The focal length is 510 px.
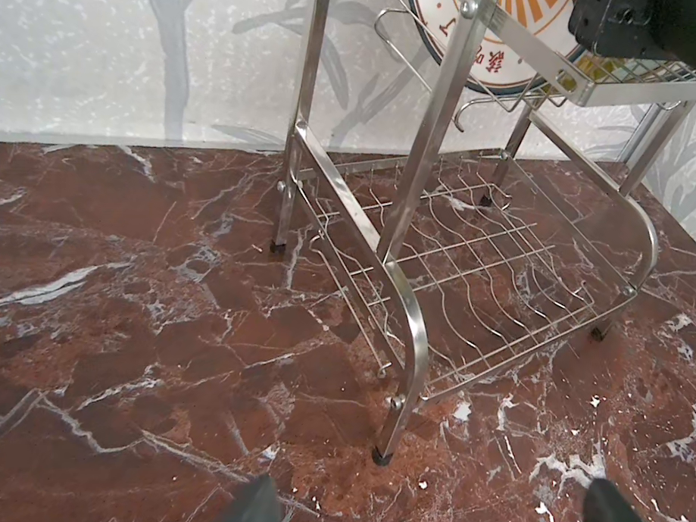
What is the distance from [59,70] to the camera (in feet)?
1.899

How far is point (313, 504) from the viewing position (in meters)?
0.403

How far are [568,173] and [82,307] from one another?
0.708 meters

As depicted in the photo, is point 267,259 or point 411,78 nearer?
point 267,259

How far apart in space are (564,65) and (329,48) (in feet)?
1.536

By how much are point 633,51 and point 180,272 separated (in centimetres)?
42.9

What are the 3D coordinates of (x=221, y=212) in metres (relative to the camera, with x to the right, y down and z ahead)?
(-0.129, -0.051, 0.578)

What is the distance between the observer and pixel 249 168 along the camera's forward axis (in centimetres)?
63.6

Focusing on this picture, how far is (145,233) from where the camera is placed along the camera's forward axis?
537mm

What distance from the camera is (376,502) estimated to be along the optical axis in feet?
1.350

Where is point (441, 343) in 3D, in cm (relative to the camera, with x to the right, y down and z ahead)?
(10.0, 7.8, 52.4)

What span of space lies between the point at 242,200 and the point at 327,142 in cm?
18.4

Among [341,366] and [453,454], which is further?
[341,366]

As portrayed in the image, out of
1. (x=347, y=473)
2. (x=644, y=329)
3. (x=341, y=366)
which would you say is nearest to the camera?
(x=347, y=473)

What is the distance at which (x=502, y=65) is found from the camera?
0.976ft

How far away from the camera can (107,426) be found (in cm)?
41.3

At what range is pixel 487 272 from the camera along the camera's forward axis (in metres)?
0.610

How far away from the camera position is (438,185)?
2.305ft

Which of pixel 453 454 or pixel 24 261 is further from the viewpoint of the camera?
pixel 24 261

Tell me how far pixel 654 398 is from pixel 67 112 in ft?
2.347

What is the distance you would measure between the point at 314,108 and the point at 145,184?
22.9 centimetres

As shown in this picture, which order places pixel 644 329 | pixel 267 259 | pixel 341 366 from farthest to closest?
1. pixel 644 329
2. pixel 267 259
3. pixel 341 366

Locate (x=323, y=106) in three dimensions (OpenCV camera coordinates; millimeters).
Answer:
(-29, -196, 691)
